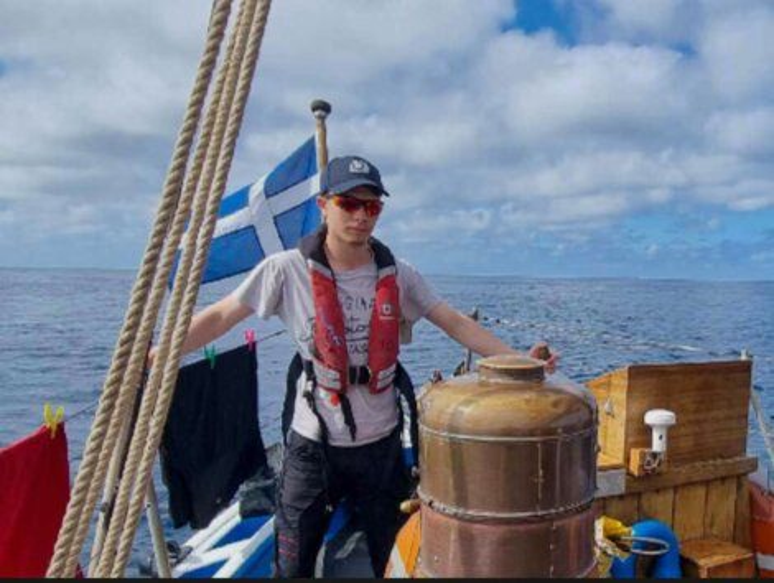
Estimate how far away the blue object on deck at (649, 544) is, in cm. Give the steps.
Endpoints: (610, 570), (682, 570)
True span ≈ 34.5 cm
Span in the image = 682 - 610 = 72 px
Focal length ≈ 770 px
Distance = focal length × true span / span in the image = 770 × 34.5 / 72 = 369.0 cm
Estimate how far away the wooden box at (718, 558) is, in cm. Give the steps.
Endpoints: (681, 557), (754, 557)
True span ≈ 38.3 cm
Span in the image = 754 - 681 = 73 px
Distance = focal length × true span / span in the image = 770 × 38.3 / 73 = 404.0 cm
